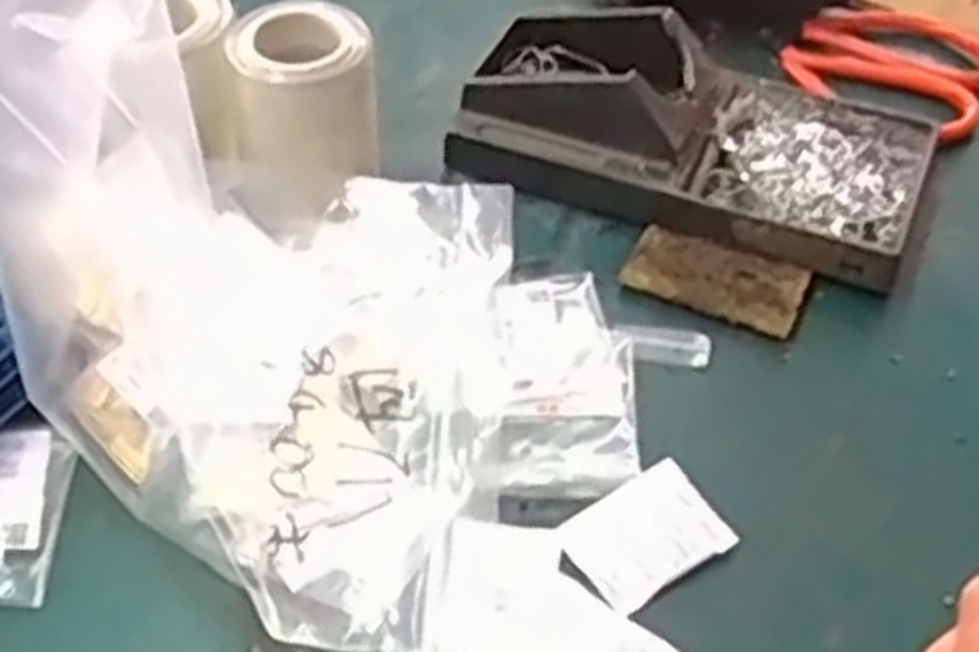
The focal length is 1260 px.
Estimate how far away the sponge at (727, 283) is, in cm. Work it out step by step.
Edges: (631, 251), (802, 309)
Actual size ~ 6.0 cm
Size in the image = sqrt((802 - 631)**2 + (309 - 251)**2) = 181 px
Depth = focal length * actual size / size in the image = 1260 * 6.0 / 181 = 41.8 cm
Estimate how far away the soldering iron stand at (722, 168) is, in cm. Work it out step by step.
Edges: (478, 66), (922, 194)
Actual size ~ 16.3 cm
Size in the image = sqrt((922 - 478)**2 + (194 - 66)**2) = 462 px
Depth = focal length * actual size / size in the image = 1260 * 16.3 / 462 = 44.5 cm
